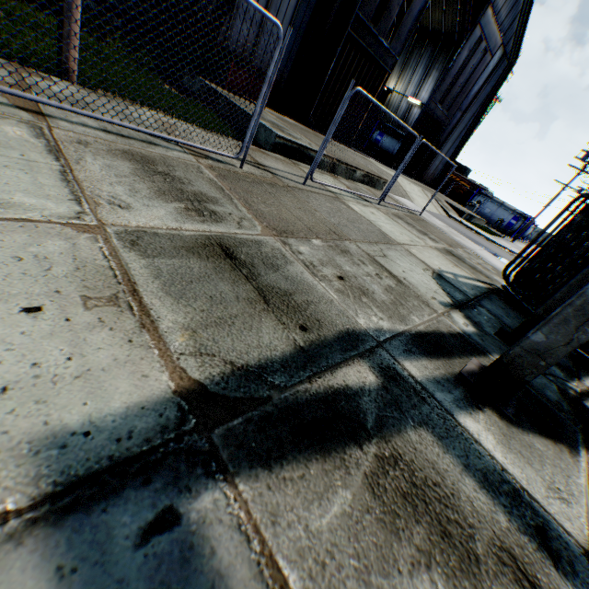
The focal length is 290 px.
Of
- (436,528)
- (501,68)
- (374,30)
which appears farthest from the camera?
(501,68)

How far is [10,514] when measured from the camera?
99 centimetres

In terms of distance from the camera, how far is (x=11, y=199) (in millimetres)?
2164

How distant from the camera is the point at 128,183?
3.15 metres

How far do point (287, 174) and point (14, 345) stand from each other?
21.5 ft

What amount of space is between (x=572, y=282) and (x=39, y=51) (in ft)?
32.2

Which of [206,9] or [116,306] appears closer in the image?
[116,306]

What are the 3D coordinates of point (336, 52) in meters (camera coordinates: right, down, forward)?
(2.02, -11.63, 14.17)

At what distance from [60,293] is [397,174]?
371 inches

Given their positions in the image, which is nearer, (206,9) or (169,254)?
(169,254)

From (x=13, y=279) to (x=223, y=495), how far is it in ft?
5.42

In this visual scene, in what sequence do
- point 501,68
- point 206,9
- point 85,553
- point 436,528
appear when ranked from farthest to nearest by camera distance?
1. point 501,68
2. point 206,9
3. point 436,528
4. point 85,553

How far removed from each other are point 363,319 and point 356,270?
4.04ft

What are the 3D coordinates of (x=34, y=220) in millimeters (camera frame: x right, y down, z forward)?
(-1855, -529, 2102)

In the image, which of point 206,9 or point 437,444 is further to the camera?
point 206,9

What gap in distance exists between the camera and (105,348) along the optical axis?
63.0 inches

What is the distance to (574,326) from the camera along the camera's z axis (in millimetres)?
2613

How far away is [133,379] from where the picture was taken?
1.54 meters

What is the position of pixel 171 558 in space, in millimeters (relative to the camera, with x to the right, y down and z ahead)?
(-453, 971, 1085)

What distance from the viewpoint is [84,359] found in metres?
1.50

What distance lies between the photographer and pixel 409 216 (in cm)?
1089

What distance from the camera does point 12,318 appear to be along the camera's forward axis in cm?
150

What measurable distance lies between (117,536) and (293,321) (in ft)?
5.72
